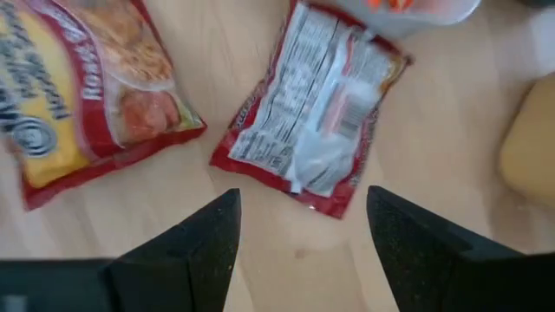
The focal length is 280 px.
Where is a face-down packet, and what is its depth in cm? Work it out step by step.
Pixel: (320, 107)
Edge pixels: (276, 188), (351, 17)
Size in pixels = sqrt((351 - 276)**2 + (188 - 17)**2) = 187 px
Actual size ~ 15.1 cm
Distance from the camera = focal length * actual size / size in pixels = 280 * 15.1 / 187 = 22.6 cm
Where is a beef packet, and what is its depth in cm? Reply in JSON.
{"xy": [82, 96], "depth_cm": 17.0}
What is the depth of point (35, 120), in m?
0.165
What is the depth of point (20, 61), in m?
0.164
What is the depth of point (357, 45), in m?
0.224
